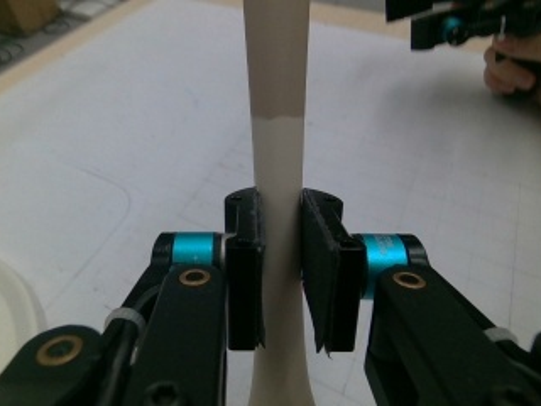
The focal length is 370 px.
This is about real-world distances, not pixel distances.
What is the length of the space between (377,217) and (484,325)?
20.4 cm

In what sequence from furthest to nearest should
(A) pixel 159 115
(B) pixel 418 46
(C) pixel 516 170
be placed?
(A) pixel 159 115 → (C) pixel 516 170 → (B) pixel 418 46

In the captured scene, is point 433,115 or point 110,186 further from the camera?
point 433,115

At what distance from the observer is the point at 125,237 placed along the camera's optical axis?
249 mm

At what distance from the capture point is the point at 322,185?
0.284 meters

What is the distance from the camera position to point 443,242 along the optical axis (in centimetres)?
25.2

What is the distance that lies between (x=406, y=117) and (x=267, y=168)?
0.285 meters

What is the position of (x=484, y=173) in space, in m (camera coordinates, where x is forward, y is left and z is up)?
(0.296, -0.166, 0.023)

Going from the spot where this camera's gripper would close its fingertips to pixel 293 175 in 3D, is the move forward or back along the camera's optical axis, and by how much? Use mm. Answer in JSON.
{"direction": "back", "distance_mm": 19}

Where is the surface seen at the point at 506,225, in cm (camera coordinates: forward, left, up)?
(26.3, -16.2, -1.6)

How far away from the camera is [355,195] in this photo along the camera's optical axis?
0.913 feet

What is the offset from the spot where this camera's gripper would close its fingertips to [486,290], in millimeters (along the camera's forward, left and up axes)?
(117, -129, -45)

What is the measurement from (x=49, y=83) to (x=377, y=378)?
42.7 cm

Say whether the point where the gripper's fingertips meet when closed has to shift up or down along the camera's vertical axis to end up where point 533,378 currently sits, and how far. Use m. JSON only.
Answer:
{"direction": "down", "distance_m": 0.018}

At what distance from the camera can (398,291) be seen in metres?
0.068

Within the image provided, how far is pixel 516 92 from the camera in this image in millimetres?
347

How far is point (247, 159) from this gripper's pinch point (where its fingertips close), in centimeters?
19.4

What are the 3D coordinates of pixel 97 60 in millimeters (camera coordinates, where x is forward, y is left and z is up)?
(406, 199, 164)

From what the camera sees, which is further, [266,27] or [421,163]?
[421,163]

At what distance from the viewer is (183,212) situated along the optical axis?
265 millimetres

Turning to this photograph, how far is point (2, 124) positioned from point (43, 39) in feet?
6.176

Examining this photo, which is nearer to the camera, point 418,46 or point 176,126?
point 418,46

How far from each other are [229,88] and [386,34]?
218 millimetres

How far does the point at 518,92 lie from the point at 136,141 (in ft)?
1.137

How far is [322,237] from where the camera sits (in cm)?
8.1

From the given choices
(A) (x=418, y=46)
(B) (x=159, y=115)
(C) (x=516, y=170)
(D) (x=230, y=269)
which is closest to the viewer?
(D) (x=230, y=269)

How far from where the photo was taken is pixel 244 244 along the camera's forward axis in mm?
75
